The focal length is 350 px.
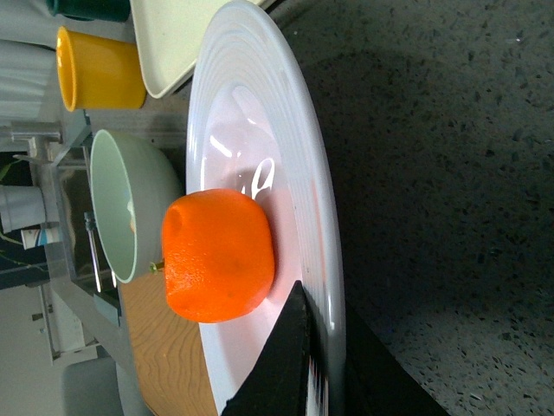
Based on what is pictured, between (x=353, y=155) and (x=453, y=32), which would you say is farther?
(x=353, y=155)

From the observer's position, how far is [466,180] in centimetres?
11.6

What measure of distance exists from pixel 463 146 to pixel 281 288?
0.333 ft

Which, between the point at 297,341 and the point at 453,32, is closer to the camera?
the point at 297,341

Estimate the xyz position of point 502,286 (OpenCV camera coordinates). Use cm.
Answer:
(7.5, 2.5, 11.3)

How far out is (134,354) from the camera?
1.742ft

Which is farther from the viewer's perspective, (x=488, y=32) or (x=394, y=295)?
(x=394, y=295)

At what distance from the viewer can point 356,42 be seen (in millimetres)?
140

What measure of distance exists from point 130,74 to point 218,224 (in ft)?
0.797

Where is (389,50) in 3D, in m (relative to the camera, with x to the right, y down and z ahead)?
(0.043, -0.061, 0.130)

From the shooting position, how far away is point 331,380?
69mm

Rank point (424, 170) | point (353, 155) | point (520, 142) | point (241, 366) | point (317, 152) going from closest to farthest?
point (317, 152)
point (520, 142)
point (424, 170)
point (353, 155)
point (241, 366)

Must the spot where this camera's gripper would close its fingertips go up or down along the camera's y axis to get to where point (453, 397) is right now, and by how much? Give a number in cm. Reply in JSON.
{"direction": "down", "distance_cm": 5.0}

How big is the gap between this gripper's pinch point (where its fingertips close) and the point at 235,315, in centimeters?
7.8

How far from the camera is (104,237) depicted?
1.150 feet

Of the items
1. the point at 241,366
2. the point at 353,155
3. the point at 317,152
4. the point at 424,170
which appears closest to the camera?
the point at 317,152

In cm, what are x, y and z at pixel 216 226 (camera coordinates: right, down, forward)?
(-2.8, 0.7, 16.0)

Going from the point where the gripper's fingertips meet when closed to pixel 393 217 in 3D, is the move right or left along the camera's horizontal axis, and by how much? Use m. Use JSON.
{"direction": "right", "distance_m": 0.039}

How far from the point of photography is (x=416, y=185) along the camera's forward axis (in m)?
0.130

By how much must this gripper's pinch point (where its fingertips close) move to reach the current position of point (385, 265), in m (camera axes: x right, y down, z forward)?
(0.038, 0.000, 0.047)

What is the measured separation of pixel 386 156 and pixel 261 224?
0.067 m

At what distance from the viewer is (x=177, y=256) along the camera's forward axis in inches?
6.24

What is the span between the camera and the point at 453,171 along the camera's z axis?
4.70 inches

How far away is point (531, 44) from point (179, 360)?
15.20 inches

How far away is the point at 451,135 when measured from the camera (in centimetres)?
11.8

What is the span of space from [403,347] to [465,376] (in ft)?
0.082

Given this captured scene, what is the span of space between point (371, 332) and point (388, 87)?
3.78 inches
